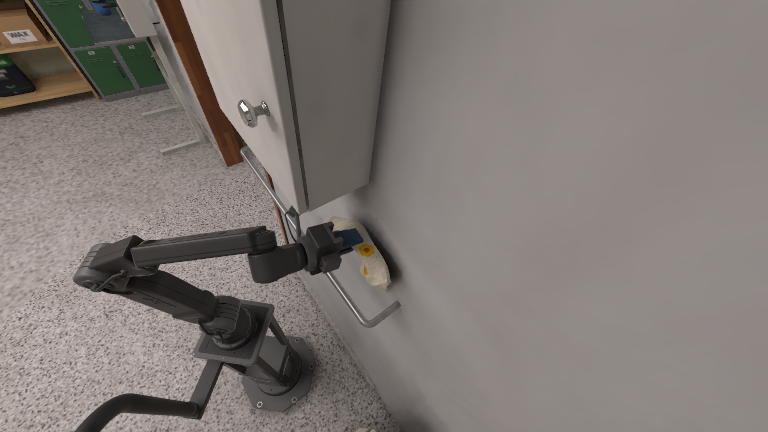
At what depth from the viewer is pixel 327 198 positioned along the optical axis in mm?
507

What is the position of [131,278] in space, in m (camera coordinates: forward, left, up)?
(0.566, 0.505, -0.125)

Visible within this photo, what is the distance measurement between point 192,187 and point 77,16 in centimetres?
166.7

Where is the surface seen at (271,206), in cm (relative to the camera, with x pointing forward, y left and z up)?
(231.0, 91.9, 7.8)

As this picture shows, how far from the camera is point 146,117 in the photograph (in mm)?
2722

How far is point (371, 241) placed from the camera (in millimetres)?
631

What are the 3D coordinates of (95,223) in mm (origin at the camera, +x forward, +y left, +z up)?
(2028, 2069, -54)

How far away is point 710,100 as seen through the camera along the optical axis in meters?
0.170

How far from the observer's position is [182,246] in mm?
476

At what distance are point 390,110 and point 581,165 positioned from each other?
256mm

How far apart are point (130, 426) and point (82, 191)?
178.8cm

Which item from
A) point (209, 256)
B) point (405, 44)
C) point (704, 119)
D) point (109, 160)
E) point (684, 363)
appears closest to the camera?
point (704, 119)

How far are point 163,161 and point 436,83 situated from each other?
2.908 m

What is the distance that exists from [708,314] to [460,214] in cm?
23.9

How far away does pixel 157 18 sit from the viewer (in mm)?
1876

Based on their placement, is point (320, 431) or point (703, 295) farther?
point (320, 431)

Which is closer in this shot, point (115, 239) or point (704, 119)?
point (704, 119)

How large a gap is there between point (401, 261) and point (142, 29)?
2327 mm

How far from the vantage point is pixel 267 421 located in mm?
1495

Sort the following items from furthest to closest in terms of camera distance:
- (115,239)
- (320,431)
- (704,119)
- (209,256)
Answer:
1. (115,239)
2. (320,431)
3. (209,256)
4. (704,119)

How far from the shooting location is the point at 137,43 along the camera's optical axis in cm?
263.3

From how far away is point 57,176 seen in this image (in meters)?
2.219

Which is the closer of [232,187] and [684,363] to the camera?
[684,363]
